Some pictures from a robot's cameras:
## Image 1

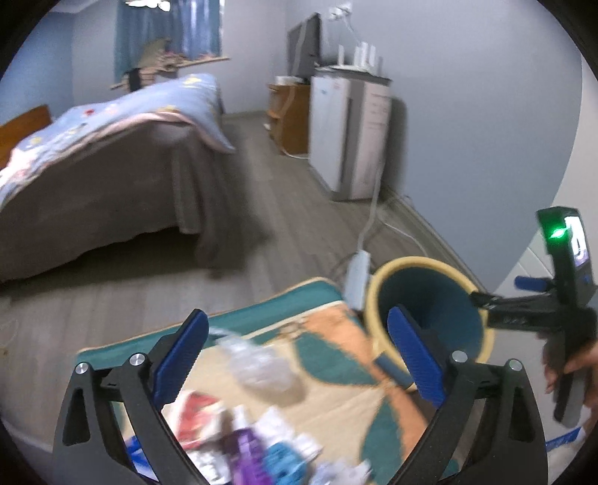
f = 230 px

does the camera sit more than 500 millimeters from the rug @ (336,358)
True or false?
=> false
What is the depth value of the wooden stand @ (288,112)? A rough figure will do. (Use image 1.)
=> 1290 millimeters
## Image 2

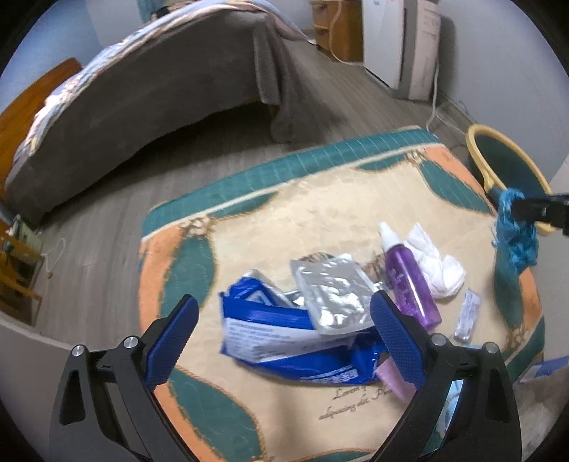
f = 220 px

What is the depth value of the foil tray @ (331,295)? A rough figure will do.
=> 164 millimeters
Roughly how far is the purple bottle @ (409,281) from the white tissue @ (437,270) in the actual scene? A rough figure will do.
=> 48 millimeters
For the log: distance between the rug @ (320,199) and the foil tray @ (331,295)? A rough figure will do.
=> 133 millimeters
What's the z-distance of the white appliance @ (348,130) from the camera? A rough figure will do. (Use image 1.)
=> 833 millimeters
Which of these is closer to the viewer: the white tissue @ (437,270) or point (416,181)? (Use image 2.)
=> the white tissue @ (437,270)
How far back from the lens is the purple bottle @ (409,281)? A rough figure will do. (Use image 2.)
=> 172 millimeters
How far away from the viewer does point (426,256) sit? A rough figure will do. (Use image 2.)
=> 202 millimeters
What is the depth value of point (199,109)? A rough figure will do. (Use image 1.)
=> 568 millimeters
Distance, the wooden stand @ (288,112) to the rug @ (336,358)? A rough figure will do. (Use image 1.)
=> 1425 millimeters
